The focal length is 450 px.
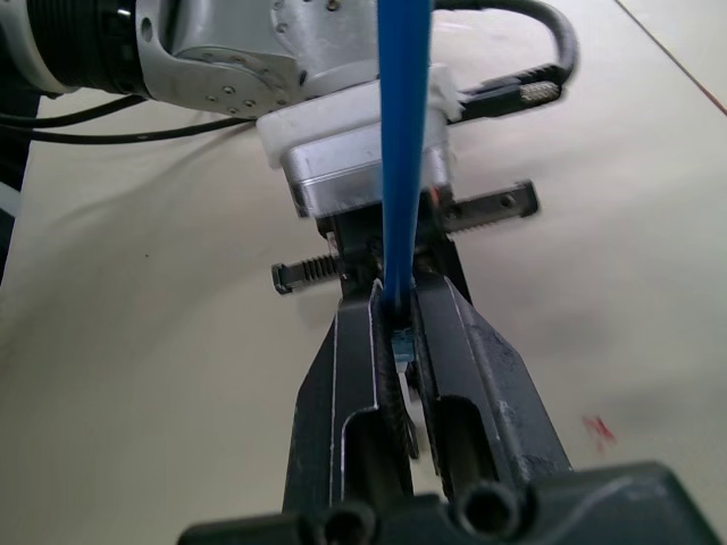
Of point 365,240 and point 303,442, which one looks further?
point 365,240

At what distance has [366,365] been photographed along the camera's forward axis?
0.071 meters

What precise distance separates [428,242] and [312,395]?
0.089 metres

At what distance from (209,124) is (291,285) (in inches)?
6.10

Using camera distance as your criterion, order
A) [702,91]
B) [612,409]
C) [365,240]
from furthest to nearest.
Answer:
1. [702,91]
2. [612,409]
3. [365,240]

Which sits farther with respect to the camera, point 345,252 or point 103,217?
point 103,217

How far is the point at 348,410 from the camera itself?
6.5 centimetres

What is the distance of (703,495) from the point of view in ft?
0.549

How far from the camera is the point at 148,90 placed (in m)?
0.195

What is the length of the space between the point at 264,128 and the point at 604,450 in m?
0.176

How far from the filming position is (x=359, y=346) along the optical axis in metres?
0.074

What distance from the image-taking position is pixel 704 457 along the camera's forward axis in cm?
17.3

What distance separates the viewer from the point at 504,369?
0.218ft

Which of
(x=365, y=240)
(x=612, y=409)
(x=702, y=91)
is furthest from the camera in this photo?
(x=702, y=91)

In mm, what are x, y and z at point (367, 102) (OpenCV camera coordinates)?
(3, -44, 116)

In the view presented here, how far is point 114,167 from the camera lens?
0.942ft

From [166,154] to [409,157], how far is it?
0.882 feet

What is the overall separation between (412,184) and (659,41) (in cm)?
31.0

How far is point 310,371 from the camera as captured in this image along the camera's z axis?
0.072 m

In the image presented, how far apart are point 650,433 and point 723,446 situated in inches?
0.99

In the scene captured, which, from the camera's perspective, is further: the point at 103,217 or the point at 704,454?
the point at 103,217

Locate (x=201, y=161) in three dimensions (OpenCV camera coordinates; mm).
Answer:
(-98, -70, 283)

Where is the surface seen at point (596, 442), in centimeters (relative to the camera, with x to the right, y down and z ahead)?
(9.7, 6.9, 18.0)
